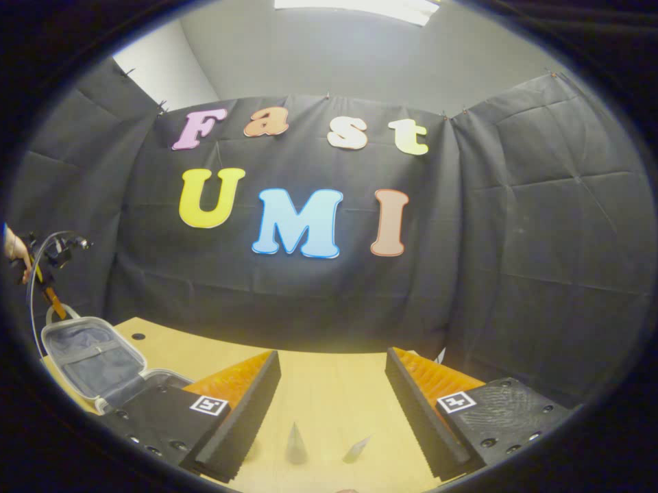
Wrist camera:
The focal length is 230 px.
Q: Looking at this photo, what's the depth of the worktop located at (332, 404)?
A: 403 mm.
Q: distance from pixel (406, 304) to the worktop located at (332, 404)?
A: 561 mm.
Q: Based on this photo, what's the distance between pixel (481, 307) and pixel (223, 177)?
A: 1235 mm.
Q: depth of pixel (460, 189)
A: 869 mm.
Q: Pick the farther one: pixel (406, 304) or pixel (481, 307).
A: Pixel (406, 304).
